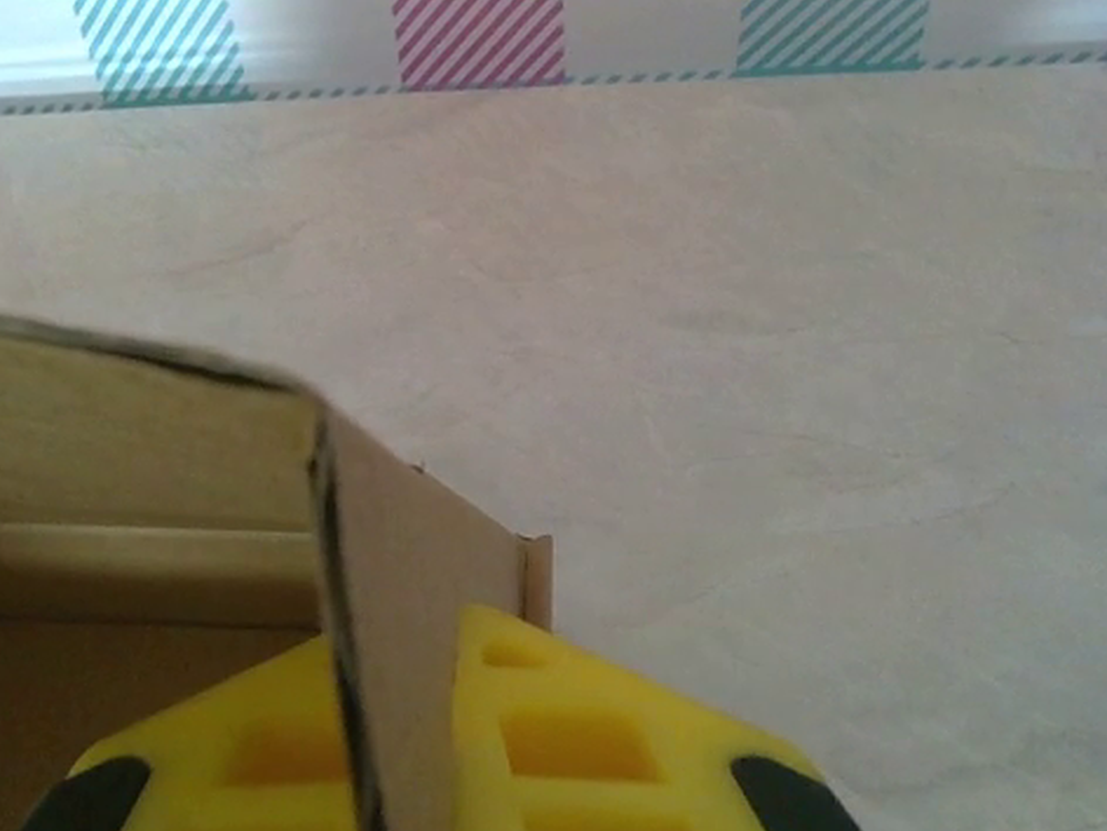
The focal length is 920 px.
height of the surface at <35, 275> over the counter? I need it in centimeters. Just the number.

0.0

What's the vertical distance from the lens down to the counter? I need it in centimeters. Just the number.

20.6

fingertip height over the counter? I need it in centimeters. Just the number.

12.1

